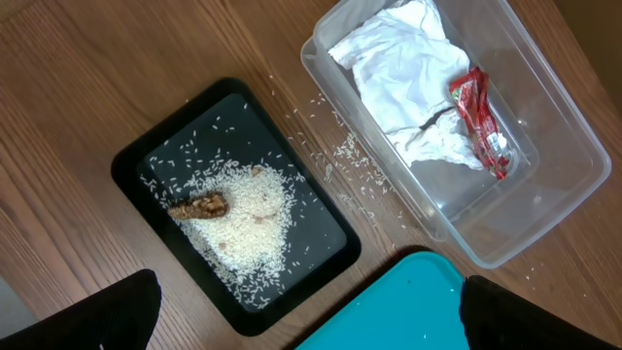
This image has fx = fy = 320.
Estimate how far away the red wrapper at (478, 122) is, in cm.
39.4
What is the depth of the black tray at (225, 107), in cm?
40.8
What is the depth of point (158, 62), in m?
0.387
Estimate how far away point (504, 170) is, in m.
0.396
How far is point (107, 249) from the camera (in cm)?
39.1
